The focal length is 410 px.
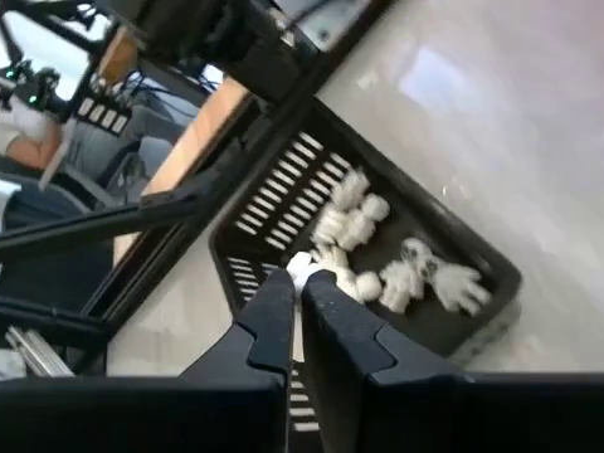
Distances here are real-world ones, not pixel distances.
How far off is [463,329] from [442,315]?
0.045 ft

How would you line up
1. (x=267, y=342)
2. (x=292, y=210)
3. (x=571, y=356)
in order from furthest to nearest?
(x=292, y=210)
(x=571, y=356)
(x=267, y=342)

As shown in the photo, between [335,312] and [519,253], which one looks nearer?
[335,312]

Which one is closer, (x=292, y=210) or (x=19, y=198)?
(x=292, y=210)

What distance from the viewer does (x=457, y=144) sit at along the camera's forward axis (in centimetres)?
22.7

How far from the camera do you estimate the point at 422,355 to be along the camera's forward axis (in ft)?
0.22

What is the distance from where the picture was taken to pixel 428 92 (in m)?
0.25

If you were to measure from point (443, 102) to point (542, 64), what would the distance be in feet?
0.16

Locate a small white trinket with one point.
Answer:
(303, 266)

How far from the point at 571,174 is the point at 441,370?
0.513 feet

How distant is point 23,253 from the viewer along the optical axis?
1.126ft

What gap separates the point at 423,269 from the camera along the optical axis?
0.653ft

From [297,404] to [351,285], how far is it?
2.75 inches

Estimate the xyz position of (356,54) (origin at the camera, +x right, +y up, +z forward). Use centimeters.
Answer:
(4.1, 13.1, 31.9)

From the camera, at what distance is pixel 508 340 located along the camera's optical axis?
176 millimetres

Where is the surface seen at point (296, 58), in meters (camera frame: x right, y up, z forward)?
(-0.005, 0.130, 0.320)

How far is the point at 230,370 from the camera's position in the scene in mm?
59

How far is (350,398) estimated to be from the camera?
69 mm
